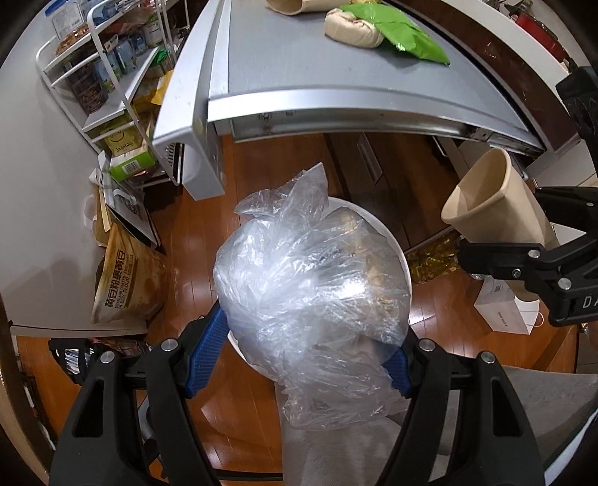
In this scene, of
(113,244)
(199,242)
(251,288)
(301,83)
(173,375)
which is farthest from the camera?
(199,242)

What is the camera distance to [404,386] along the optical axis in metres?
0.060

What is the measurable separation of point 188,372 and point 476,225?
0.473 feet

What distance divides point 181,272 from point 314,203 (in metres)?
0.803

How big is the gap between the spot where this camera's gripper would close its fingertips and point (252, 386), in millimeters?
718

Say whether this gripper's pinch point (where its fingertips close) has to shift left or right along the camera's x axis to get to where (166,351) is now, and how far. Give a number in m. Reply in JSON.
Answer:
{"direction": "left", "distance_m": 0.046}

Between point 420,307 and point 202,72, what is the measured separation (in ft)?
3.126

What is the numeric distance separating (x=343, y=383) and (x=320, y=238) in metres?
0.058

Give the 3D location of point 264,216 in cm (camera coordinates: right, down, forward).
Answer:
(-1.3, -1.1, 9.2)

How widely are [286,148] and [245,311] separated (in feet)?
3.178

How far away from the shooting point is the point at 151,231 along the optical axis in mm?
690

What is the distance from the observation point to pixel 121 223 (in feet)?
1.672

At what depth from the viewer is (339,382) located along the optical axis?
7.6 cm

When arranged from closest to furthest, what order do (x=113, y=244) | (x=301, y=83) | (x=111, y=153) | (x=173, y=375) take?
(x=173, y=375), (x=301, y=83), (x=113, y=244), (x=111, y=153)

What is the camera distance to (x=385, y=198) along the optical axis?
617mm

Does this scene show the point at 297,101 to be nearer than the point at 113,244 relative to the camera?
Yes

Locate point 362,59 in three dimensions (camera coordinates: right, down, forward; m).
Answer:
(0.052, -0.146, 0.132)

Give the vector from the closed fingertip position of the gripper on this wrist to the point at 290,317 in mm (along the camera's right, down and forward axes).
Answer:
(-2, -9, -53)

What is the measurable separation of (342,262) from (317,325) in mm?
25

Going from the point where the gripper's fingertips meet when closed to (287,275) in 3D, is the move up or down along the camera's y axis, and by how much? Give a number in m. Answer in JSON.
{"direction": "up", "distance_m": 0.024}

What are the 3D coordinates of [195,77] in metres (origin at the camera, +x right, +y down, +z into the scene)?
(-0.052, -0.085, 0.086)

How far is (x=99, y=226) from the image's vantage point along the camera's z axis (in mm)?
445

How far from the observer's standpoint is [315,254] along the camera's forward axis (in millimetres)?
84

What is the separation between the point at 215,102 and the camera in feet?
0.311

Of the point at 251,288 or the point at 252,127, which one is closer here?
the point at 251,288

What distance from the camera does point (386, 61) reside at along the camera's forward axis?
136 mm

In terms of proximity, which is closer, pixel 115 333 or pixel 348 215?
pixel 348 215
